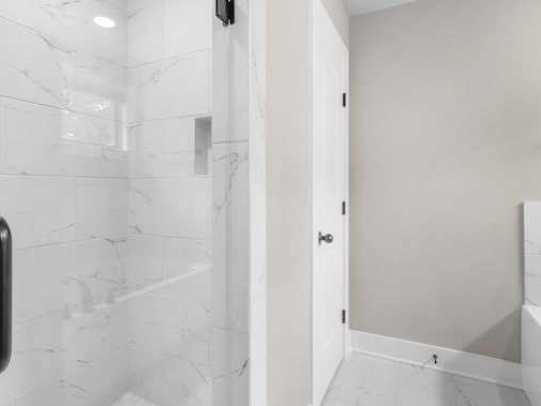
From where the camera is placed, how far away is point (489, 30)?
198cm

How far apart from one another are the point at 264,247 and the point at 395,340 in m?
1.68

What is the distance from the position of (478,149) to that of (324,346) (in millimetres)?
1562

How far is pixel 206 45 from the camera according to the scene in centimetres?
99

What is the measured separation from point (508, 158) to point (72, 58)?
229cm

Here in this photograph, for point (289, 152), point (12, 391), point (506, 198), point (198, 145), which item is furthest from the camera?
point (506, 198)

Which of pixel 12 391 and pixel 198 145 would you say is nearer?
pixel 12 391

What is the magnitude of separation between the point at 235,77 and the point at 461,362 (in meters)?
2.25

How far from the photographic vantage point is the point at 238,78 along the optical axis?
1030mm

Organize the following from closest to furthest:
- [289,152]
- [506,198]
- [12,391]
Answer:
1. [12,391]
2. [289,152]
3. [506,198]

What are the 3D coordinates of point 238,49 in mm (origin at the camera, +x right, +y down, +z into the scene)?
(-104, -498, 1028)

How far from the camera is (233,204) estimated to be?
1053 mm

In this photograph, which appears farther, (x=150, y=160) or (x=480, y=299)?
(x=480, y=299)

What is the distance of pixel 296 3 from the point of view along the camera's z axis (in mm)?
1365

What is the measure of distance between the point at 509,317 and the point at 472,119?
1.26m

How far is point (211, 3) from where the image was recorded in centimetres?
99

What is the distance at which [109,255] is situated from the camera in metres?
0.87

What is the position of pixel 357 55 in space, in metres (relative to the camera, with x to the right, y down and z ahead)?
(0.64, -1.09, 2.33)

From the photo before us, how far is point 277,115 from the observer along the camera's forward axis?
4.04 ft

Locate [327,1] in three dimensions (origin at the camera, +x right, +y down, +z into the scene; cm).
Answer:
(33, -116, 181)

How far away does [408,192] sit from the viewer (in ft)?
7.34

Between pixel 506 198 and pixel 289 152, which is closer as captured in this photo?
pixel 289 152

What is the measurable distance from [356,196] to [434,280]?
77 cm
